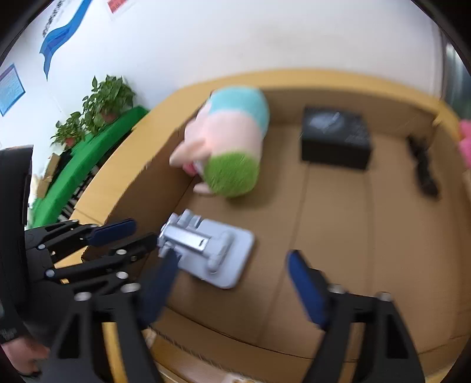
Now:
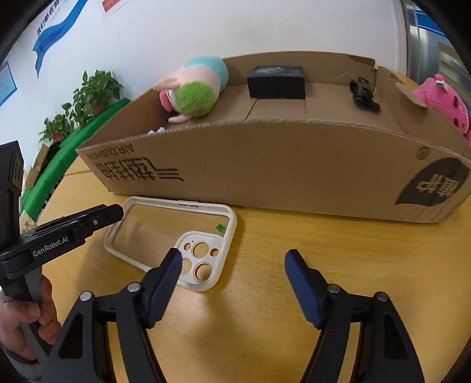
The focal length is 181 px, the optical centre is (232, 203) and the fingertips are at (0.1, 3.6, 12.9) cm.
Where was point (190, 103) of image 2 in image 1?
[228, 187]
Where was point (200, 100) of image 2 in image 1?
[241, 185]
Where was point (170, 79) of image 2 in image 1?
[195, 143]
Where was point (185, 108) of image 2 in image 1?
[220, 192]
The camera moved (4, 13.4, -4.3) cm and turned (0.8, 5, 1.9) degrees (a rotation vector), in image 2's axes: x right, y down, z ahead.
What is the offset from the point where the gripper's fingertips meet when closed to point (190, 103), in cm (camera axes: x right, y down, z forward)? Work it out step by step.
In image 1: (228, 187)
Lens distortion: too large to triangulate
Estimated depth ≈ 23.4 cm
Right of the camera ≈ -6.2 cm
Down from the camera ≈ -14.7 cm
Offset = (right, down, depth) − fingertips = (-6.2, -14.7, 23.4) − (0.1, 3.6, 12.9) = (-6.3, -18.3, 10.5) cm
Is that point where the fingertips would close? no
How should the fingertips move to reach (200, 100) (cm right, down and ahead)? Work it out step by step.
In image 1: (241, 185)
Lens distortion: too large to triangulate
Estimated depth ≈ 23.3 cm
Right of the camera ≈ -4.8 cm
Down from the camera ≈ -15.1 cm
Offset = (right, down, depth) − fingertips = (-4.8, -15.1, 23.3) − (0.1, 3.6, 12.9) = (-4.9, -18.7, 10.4) cm
Is that point where the fingertips would close? no
